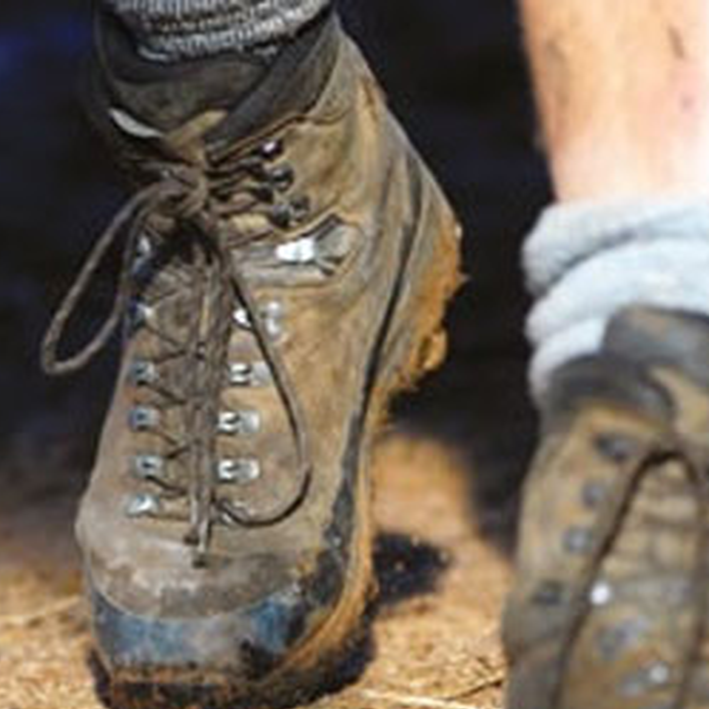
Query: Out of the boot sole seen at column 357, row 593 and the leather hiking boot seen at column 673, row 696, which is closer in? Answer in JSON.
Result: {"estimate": "leather hiking boot"}
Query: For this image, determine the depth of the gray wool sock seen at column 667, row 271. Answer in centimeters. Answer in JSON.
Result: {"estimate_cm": 123.5}
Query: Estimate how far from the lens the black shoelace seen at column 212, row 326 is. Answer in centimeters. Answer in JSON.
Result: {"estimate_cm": 143.5}
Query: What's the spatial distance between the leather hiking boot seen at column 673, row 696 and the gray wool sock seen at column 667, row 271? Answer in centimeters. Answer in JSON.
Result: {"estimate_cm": 15.8}
